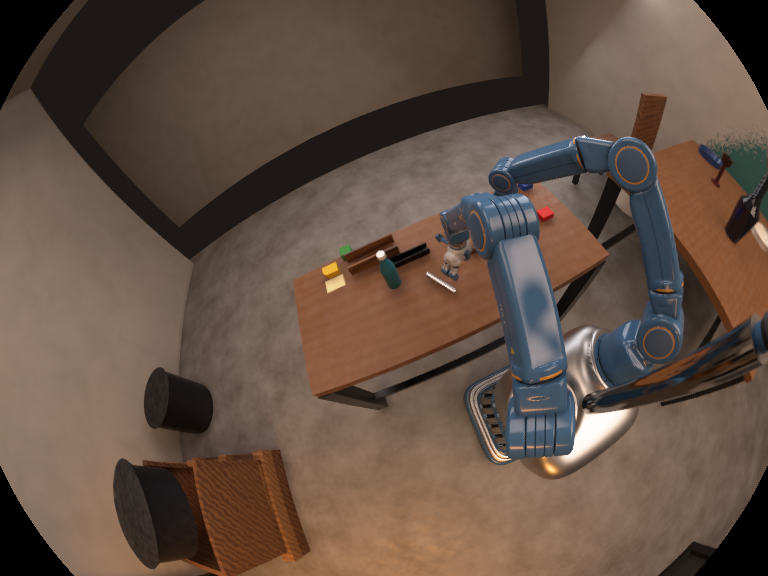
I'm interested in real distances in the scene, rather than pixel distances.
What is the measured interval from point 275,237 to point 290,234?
226 millimetres

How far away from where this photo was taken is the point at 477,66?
3485 mm

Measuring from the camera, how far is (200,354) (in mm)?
2221

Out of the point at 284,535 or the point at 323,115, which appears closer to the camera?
the point at 284,535

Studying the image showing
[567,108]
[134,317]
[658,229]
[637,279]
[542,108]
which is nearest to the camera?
[658,229]

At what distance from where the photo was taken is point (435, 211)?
2217mm

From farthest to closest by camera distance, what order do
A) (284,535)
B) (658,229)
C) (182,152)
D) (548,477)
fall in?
(182,152) → (284,535) → (548,477) → (658,229)

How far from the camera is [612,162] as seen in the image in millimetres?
267

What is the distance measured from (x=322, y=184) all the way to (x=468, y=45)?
4065 millimetres

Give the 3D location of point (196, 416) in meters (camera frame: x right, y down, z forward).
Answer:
(-1.666, 1.142, 1.631)

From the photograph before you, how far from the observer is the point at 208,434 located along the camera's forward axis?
172.3cm

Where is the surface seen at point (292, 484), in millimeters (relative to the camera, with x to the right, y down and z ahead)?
(-658, 1413, 1370)

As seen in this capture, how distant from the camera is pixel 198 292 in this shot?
2760mm

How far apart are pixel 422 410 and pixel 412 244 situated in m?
1.030

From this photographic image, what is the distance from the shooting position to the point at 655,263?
265 mm

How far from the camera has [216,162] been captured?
365.1cm

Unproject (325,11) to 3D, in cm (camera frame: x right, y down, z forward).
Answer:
(-90.4, -427.2, 217.7)

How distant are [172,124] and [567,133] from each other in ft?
20.314

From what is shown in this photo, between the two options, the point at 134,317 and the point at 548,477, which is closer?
the point at 548,477

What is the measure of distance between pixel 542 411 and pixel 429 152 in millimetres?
3054

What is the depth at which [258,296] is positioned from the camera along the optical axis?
2342 mm

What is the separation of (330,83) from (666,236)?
4773mm

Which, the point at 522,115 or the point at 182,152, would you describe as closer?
the point at 522,115
